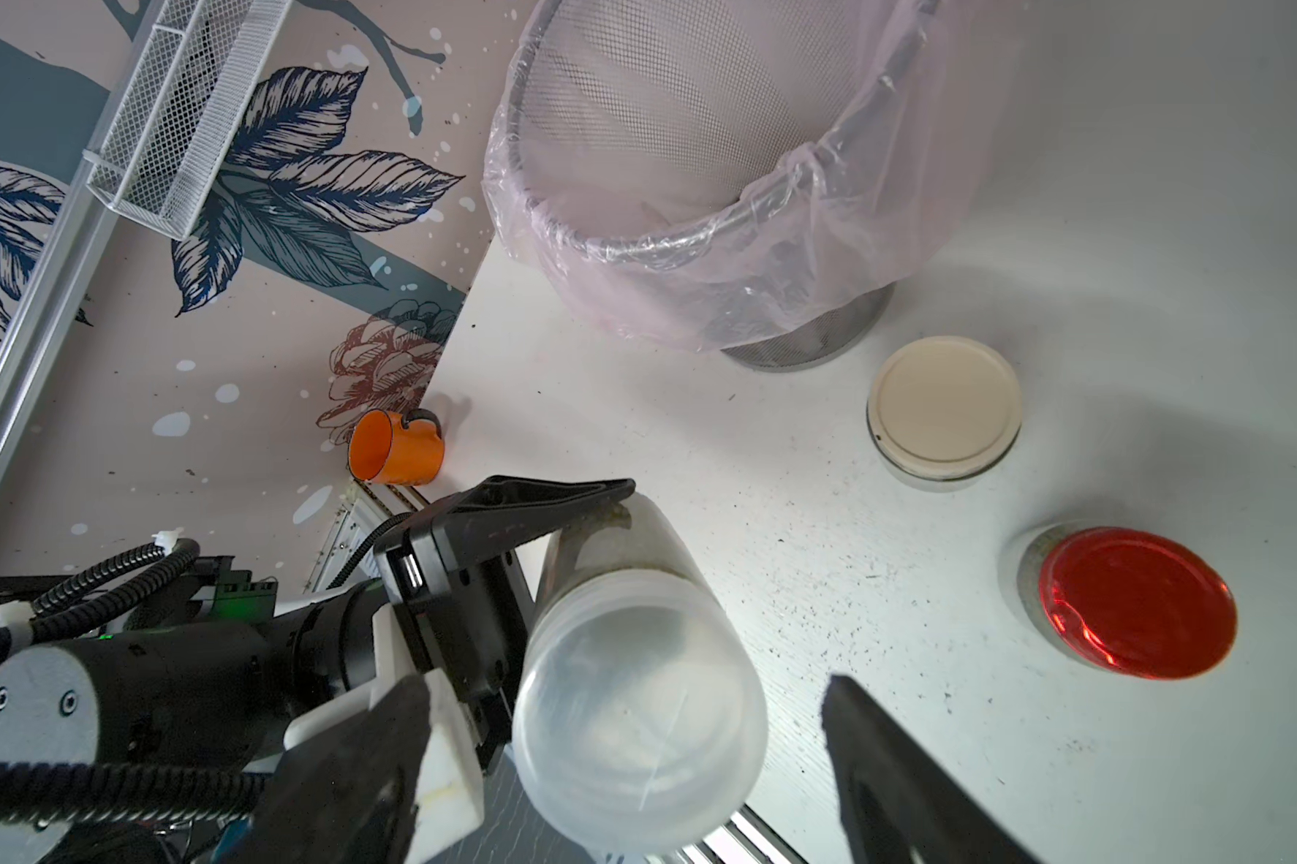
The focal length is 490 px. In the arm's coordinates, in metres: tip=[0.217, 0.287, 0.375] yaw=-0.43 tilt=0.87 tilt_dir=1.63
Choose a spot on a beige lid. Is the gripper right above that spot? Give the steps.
Beige lid: at (947, 399)
Going straight down, the gripper lands at: (690, 672)
Error right in the picture ~ 0.084 m
Error up in the picture ~ 0.119 m
Picture right, in the arm's axes = (cos(yaw), sin(yaw)) = (cos(-0.43), sin(-0.43)) = (0.909, -0.417)
Picture up, in the arm's axes = (-sin(yaw), cos(yaw)) = (0.417, 0.909)
Move = error right * picture right + error up * picture up = 0.084 * (0.909, -0.417) + 0.119 * (0.417, 0.909) = (0.126, 0.073) m
Goal = tip + move = (0.217, 0.287) + (0.126, 0.073) = (0.343, 0.360) m
Length of the move = sqrt(0.126**2 + 0.073**2) = 0.146 m
Lined up (within 0.02 m)? 0.146 >= 0.02, so no
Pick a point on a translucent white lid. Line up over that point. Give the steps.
Translucent white lid: at (640, 728)
Going straight down, the gripper lands at: (690, 672)
Error right in the picture ~ -0.013 m
Error up in the picture ~ -0.013 m
Picture right, in the arm's axes = (cos(yaw), sin(yaw)) = (cos(-0.43), sin(-0.43)) = (0.909, -0.417)
Picture up, in the arm's axes = (-sin(yaw), cos(yaw)) = (0.417, 0.909)
Move = error right * picture right + error up * picture up = -0.013 * (0.909, -0.417) + (-0.013) * (0.417, 0.909) = (-0.017, -0.006) m
Goal = tip + move = (0.217, 0.287) + (-0.017, -0.006) = (0.200, 0.281) m
Length of the move = sqrt((-0.017)**2 + (-0.006)**2) = 0.018 m
Lined up before the move (within 0.02 m)? 0.018 < 0.02, so yes
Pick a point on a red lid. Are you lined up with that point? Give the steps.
Red lid: at (1137, 603)
Going straight down, the gripper lands at: (690, 672)
Error right in the picture ~ 0.142 m
Error up in the picture ~ 0.012 m
Picture right, in the arm's axes = (cos(yaw), sin(yaw)) = (cos(-0.43), sin(-0.43)) = (0.909, -0.417)
Picture up, in the arm's axes = (-sin(yaw), cos(yaw)) = (0.417, 0.909)
Move = error right * picture right + error up * picture up = 0.142 * (0.909, -0.417) + 0.012 * (0.417, 0.909) = (0.134, -0.048) m
Goal = tip + move = (0.217, 0.287) + (0.134, -0.048) = (0.351, 0.239) m
Length of the move = sqrt(0.134**2 + (-0.048)**2) = 0.142 m
Lined up (within 0.02 m)? 0.142 >= 0.02, so no
